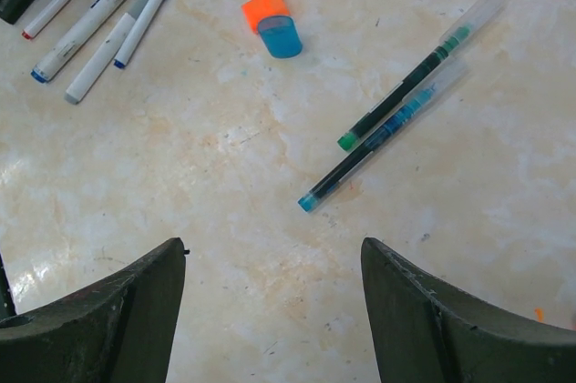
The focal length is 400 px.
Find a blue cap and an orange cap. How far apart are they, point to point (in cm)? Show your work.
Blue cap: pixel (276, 27), depth ≈ 27.2 cm
Orange cap: pixel (265, 6), depth ≈ 29.6 cm
Gap in the image plane ≈ 2.8 cm
Depth gap = 29.6 - 27.2 = 2.4 cm
Total distance = sqrt(gap in the image plane^2 + depth gap^2) = sqrt(2.8^2 + 2.4^2) = 3.7 cm
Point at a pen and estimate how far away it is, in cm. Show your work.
Position in the image: (448, 75)
Edge pixels: (300, 206), (460, 61)
Apparent size = sqrt((460 - 300)^2 + (206 - 61)^2) = 216 px
Physical size ≈ 14.2 cm
Depth = focal length * physical size / apparent size = 400 * 14.2 / 216 = 26.3 cm
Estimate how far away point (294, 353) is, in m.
0.252
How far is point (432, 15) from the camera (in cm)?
27.4
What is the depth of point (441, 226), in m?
0.244
